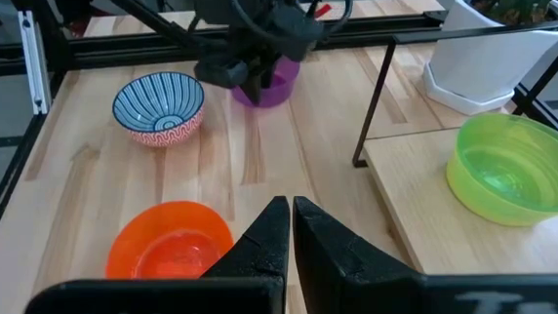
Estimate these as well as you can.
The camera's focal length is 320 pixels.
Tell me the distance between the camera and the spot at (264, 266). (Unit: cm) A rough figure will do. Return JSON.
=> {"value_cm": 6}
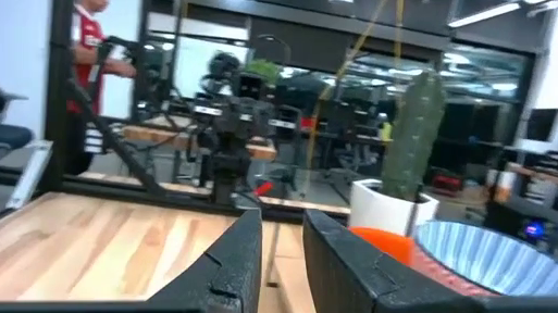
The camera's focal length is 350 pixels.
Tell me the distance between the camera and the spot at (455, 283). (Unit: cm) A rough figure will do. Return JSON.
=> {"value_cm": 25}
